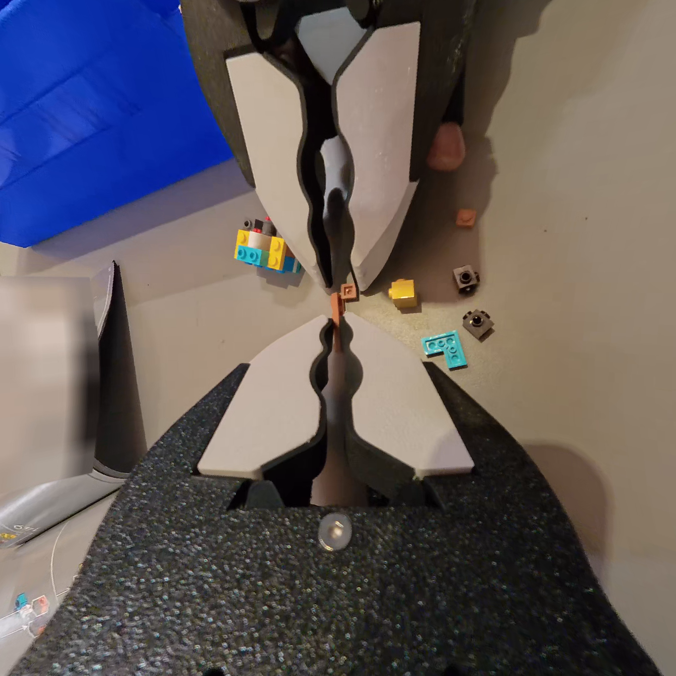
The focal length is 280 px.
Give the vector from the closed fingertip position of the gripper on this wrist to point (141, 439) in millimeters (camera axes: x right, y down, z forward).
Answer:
(-128, 76, 42)

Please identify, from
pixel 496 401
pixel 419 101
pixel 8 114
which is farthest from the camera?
pixel 8 114

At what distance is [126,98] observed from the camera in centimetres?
15.1

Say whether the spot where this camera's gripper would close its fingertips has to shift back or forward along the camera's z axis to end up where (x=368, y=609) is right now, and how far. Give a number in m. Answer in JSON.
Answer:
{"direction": "back", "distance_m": 0.103}

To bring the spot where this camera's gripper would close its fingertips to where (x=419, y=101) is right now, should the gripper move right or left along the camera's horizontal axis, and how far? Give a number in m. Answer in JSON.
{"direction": "right", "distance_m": 0.027}

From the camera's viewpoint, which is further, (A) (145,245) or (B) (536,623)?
(A) (145,245)

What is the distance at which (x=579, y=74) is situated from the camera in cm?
13.2

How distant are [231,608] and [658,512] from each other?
5.52 inches

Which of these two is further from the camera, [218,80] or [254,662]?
[218,80]

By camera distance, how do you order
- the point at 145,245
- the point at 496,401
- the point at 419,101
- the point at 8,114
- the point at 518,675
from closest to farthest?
the point at 518,675 < the point at 419,101 < the point at 496,401 < the point at 8,114 < the point at 145,245

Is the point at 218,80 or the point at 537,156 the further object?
the point at 537,156

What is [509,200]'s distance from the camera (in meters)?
0.133

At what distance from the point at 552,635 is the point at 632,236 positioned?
0.143m

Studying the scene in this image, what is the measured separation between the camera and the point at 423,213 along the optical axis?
0.147 metres

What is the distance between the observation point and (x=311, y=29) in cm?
10.1

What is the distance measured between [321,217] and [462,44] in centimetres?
7.3

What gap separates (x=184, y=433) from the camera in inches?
2.82

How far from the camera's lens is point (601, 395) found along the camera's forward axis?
0.358 ft

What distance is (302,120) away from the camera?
102 mm

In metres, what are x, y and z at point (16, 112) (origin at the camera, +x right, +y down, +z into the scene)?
(-0.171, -0.120, 0.150)

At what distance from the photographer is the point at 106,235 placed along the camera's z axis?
0.240 meters

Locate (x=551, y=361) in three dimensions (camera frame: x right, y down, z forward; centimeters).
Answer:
(8.8, 1.0, 11.7)

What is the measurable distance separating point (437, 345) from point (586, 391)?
58 millimetres

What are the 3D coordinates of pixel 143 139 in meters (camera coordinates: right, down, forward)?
(-0.122, -0.124, 0.178)

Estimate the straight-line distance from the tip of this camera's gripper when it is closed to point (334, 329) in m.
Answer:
0.008

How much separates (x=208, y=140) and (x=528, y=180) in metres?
0.189

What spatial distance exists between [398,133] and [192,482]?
0.390ft
